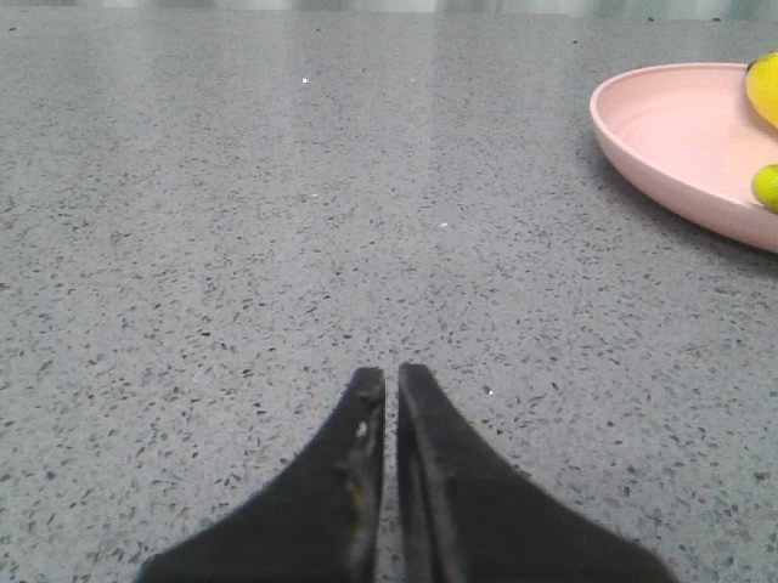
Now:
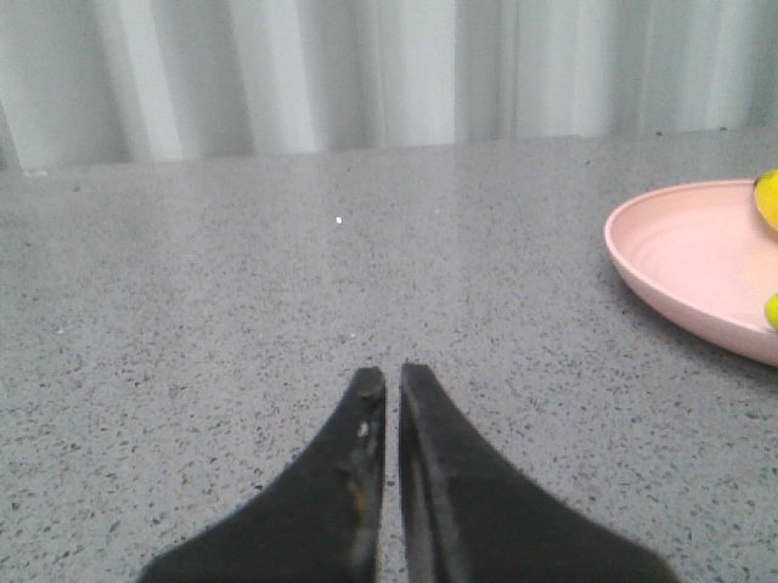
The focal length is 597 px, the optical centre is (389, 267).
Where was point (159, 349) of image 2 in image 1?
[101, 195]
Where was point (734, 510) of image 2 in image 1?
[695, 376]
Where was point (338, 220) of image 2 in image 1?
[304, 80]
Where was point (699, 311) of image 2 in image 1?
[681, 183]
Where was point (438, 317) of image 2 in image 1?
[406, 183]
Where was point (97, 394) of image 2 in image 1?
[30, 235]
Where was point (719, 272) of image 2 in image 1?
[700, 155]
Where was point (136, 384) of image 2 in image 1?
[74, 228]
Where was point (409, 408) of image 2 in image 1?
on the gripper
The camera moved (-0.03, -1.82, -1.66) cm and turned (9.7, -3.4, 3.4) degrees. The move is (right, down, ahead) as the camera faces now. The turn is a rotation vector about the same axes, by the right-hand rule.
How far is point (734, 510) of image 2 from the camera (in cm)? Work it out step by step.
In image 1: (695, 376)
Lens distortion: small
Without the rotation = (695, 376) rotated by (-9.7, 3.4, -3.4) degrees = (766, 469)
Disparity in y = 469 - 510 = -41 px
Pixels from centre = 469 - 267 = 202 px
Depth = (focal length * move down - pixels from centre * move ahead) / disparity = (597 * (-1.82) - 202 * (-1.66)) / (-41) = (-1086.54 - (-335.32)) / (-41) = -751.22 / (-41) = 18.3 cm
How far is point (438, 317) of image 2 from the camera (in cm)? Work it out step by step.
In image 1: (406, 183)
Lens distortion: small
Without the rotation = (406, 183) rotated by (-9.7, 3.4, -3.4) degrees = (439, 283)
Disparity in y = 283 - 317 = -34 px
Pixels from centre = 283 - 267 = 16 px
Depth = (focal length * move down - pixels from centre * move ahead) / disparity = (597 * (-1.82) - 16 * (-1.66)) / (-34) = (-1086.54 - (-26.56)) / (-34) = -1059.98 / (-34) = 31.2 cm
